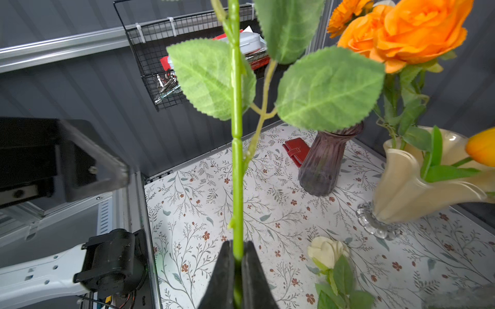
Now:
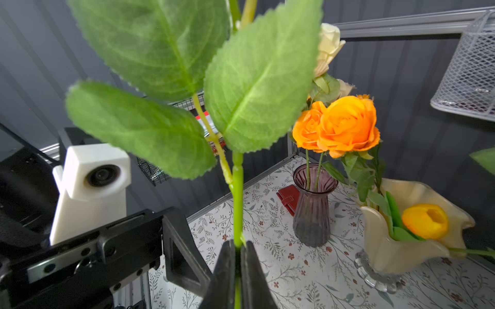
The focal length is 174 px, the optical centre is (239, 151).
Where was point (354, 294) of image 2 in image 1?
[353, 238]
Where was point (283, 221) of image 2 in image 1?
[287, 170]
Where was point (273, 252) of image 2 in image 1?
[276, 198]
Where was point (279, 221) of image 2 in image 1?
[284, 170]
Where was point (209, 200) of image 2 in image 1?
[210, 146]
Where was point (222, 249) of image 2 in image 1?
on the gripper
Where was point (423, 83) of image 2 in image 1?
out of view
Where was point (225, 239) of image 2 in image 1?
[227, 182]
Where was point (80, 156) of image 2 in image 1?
out of view
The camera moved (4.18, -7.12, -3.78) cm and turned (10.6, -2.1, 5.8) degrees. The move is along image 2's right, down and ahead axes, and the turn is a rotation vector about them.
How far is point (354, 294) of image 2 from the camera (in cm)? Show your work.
In image 1: (353, 238)
Lens distortion: small, but non-square pixels can throw off triangulation
Depth by eye ≈ 40.1 cm
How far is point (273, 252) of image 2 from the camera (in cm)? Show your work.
In image 1: (276, 198)
Lens distortion: small, but non-square pixels can throw off triangulation
Depth by eye ≈ 50.3 cm
